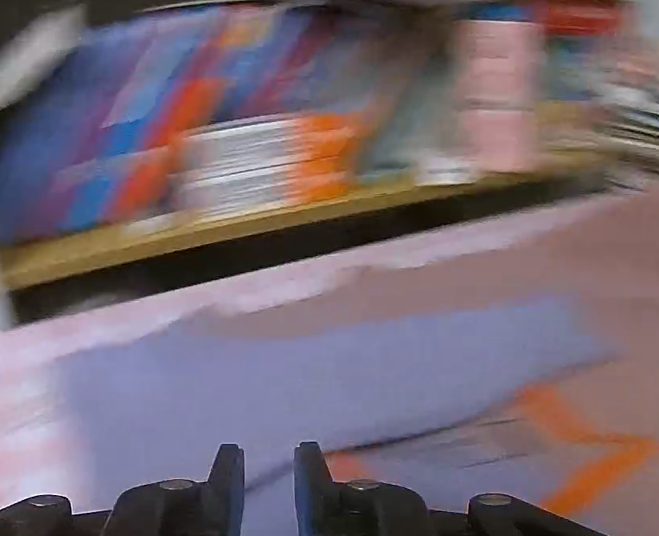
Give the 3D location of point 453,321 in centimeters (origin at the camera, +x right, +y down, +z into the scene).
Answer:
(8.2, 3.4, 38.8)

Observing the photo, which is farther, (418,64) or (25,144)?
(418,64)

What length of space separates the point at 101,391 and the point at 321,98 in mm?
372

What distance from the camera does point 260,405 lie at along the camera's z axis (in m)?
0.318

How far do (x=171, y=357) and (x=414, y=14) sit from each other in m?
0.446

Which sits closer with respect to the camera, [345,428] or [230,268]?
[345,428]

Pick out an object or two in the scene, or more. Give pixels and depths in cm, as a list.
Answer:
- sweater (240, 369): 35.4 cm

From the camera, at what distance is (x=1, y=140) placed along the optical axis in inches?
18.83

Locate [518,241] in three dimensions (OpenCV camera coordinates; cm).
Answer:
(17.0, -2.5, 51.9)

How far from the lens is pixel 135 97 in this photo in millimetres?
515

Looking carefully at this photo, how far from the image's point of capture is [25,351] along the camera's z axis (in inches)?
15.95

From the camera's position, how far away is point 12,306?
463 millimetres

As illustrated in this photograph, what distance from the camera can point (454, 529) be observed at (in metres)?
0.087

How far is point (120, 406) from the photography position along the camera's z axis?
1.083 ft

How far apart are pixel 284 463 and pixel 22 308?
32.6 cm

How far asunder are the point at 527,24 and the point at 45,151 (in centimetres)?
50.0

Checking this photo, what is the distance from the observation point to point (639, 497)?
8.71 inches

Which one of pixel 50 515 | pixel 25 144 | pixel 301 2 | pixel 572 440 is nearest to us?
pixel 50 515
